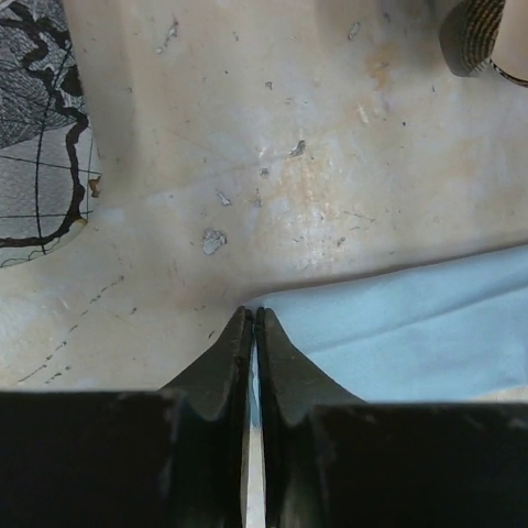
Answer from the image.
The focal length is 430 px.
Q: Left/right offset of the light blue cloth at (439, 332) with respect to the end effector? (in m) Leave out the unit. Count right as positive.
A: 0.077
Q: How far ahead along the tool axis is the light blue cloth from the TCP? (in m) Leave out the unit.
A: 0.013
